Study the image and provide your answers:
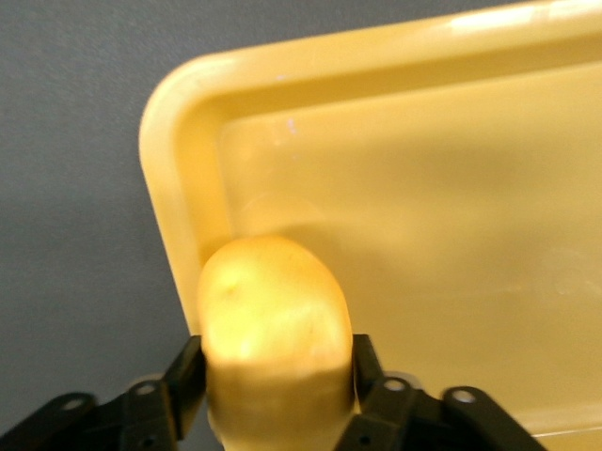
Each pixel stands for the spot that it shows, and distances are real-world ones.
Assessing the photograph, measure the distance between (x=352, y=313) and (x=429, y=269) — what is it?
48 millimetres

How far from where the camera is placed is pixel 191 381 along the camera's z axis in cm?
12.3

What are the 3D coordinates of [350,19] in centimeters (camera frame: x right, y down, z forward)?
(2.0, -9.2, 15.9)

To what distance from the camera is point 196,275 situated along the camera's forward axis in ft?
0.537

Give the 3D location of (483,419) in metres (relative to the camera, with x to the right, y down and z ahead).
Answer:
(0.047, 0.050, 0.095)

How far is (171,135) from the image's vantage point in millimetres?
146

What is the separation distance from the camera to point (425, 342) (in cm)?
20.6

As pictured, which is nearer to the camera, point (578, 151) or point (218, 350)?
point (218, 350)

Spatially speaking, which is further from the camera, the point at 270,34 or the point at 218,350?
the point at 270,34

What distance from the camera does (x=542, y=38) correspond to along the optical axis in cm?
14.2

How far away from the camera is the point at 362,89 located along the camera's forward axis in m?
0.159

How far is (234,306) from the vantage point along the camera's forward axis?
12.8cm

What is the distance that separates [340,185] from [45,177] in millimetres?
145

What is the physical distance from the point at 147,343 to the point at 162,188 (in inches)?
4.10

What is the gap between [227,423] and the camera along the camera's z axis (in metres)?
0.125

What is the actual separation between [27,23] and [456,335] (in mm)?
259

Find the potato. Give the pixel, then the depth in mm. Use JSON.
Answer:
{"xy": [274, 301], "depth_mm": 128}

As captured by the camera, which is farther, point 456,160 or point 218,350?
point 456,160
